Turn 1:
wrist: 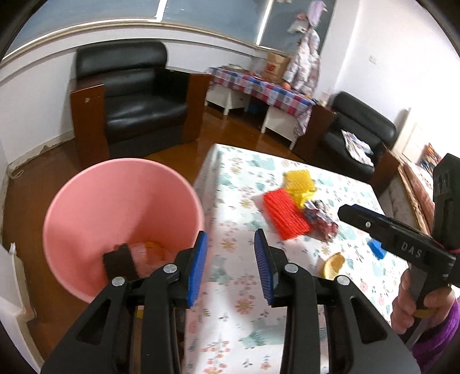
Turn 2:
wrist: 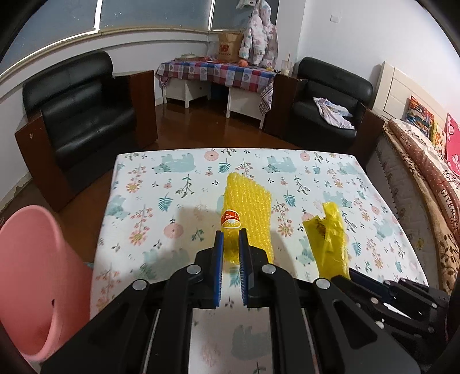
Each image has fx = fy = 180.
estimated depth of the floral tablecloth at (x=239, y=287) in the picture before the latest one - 0.188 m
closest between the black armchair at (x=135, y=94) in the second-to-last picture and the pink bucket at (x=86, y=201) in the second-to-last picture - the pink bucket
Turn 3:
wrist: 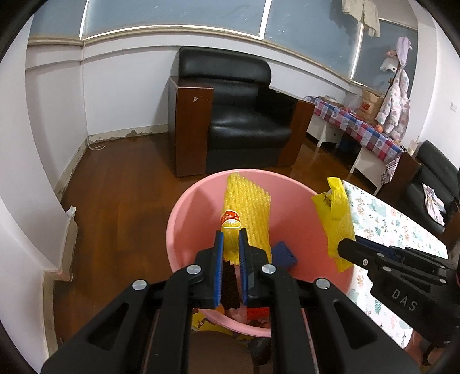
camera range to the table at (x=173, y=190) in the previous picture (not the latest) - 0.238 m
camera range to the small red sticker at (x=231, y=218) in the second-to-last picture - 0.134 m
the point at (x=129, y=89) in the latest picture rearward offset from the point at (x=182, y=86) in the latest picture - 0.402 m
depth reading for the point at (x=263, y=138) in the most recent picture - 1.023 m
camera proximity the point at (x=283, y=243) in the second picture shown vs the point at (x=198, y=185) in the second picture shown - the point at (x=283, y=243) in the second picture shown
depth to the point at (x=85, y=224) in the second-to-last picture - 0.652 m
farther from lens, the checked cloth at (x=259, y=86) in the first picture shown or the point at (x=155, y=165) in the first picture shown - the checked cloth at (x=259, y=86) in the first picture shown
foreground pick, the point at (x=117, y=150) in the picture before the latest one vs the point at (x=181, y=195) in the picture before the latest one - the point at (x=181, y=195) in the picture before the latest one
